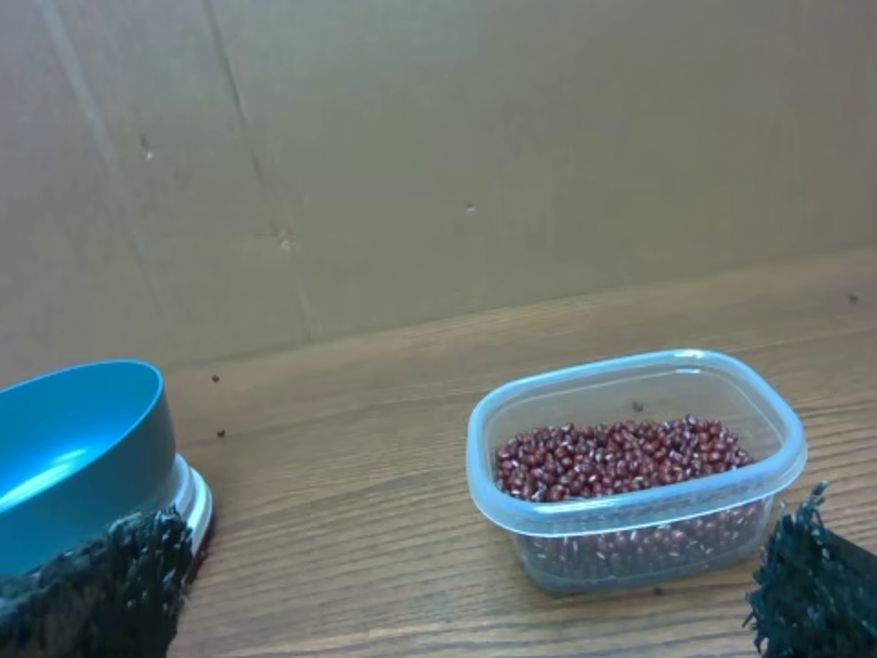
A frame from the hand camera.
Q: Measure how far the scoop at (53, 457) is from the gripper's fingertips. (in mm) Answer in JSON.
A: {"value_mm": 427}
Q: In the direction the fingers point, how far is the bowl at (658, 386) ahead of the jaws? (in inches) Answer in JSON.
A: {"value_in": 9.0}
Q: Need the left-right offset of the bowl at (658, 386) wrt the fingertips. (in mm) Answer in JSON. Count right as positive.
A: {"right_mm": 102}
